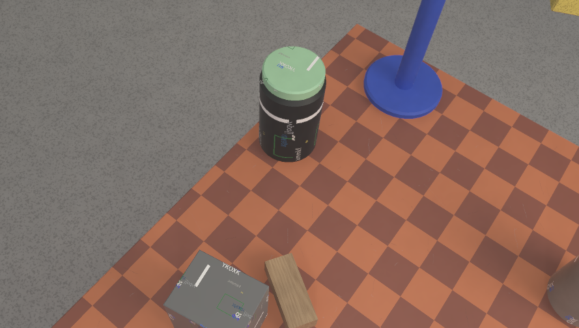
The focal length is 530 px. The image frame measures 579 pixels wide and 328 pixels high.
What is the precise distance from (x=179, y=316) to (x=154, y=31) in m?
1.547

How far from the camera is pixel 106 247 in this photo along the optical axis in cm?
144.2

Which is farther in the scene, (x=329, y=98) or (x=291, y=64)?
(x=329, y=98)

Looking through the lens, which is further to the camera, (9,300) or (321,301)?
(9,300)

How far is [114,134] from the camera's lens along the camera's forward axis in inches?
64.38

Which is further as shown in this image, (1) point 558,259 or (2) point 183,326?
(1) point 558,259

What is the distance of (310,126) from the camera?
64.8 cm

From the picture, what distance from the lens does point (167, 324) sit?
588 mm

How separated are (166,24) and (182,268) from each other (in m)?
1.449

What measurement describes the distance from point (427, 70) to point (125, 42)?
1.335 metres

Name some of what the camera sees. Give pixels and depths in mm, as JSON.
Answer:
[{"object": "jar", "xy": [291, 103], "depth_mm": 600}, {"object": "block", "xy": [290, 292], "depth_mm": 589}]

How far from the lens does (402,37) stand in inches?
75.81

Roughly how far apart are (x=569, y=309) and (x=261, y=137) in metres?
0.413

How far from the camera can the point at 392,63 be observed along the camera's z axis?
79.6 centimetres

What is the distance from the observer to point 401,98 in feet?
2.494

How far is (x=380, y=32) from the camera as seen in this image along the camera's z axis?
193.4cm

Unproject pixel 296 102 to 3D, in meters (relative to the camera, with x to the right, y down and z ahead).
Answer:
(0.008, -0.069, 0.600)

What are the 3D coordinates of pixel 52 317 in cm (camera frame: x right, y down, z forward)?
(-59.6, 38.6, 133.6)
